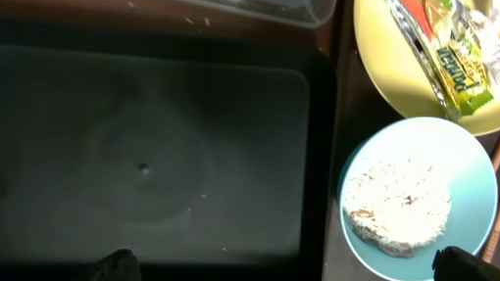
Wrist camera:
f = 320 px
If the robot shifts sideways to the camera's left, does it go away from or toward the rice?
away from
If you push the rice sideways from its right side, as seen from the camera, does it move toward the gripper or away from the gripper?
toward the gripper
